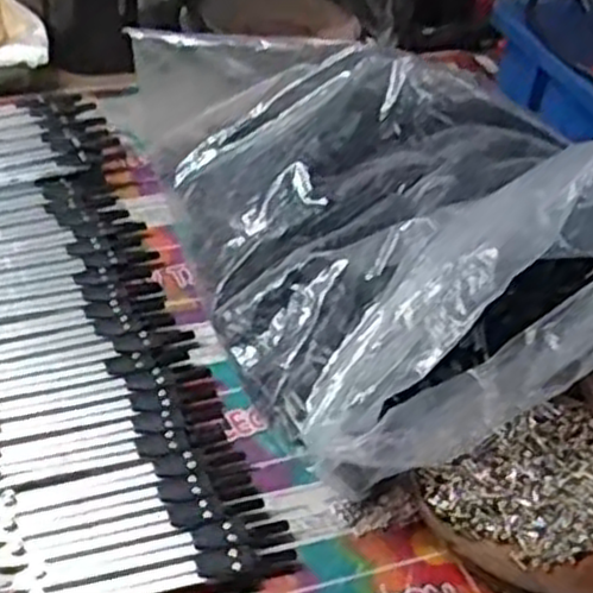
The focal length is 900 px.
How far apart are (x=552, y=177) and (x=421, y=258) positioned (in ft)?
0.215

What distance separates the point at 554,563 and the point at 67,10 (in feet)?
1.595

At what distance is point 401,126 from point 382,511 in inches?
8.74

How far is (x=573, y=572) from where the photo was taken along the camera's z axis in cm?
36.2

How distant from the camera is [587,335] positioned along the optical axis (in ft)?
1.412

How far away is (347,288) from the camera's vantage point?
1.396 feet

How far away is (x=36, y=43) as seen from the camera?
25.14 inches

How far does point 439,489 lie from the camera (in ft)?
1.236

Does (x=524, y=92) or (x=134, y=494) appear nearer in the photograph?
(x=134, y=494)

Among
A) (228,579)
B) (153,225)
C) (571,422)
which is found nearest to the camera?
(228,579)

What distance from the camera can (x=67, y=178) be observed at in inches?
21.15

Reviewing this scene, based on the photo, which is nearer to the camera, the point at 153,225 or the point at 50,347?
the point at 50,347

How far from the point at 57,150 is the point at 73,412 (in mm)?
206

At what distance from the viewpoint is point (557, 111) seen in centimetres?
59.7

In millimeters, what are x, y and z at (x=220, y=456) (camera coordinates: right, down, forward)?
(-34, 71, 391)

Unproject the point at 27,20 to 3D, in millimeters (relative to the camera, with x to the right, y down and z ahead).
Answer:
(-188, -191, 644)

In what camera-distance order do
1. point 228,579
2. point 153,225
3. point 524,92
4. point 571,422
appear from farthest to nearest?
point 524,92, point 153,225, point 571,422, point 228,579

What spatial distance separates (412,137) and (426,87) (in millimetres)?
27

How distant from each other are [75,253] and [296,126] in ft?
0.448

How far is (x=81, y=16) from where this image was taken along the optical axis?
0.639 meters

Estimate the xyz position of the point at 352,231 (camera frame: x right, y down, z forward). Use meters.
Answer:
(0.027, -0.031, 0.457)

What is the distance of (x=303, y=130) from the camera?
1.587ft
